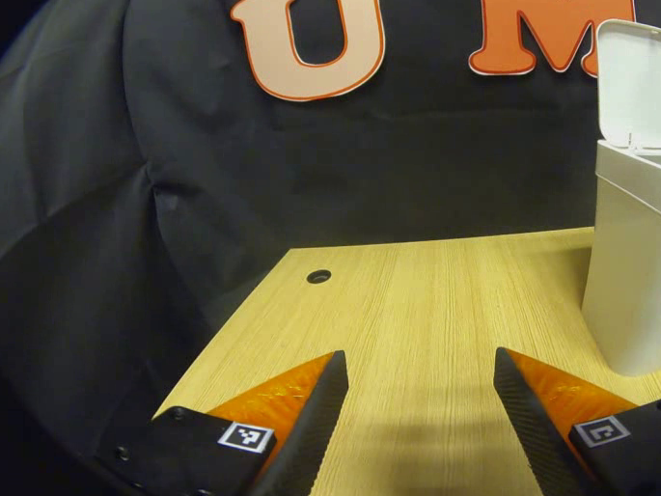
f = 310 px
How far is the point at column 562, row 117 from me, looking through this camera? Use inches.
14.6 in from the camera.
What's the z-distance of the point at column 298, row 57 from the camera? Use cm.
Maybe 41.7 cm.
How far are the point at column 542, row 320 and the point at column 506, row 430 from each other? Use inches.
Roughly 7.5 in in a straight line.
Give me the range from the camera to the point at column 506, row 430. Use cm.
Roughly 21.7 cm from the viewpoint.
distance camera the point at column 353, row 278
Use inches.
Around 21.7 in.
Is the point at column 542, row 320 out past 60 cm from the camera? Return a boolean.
false
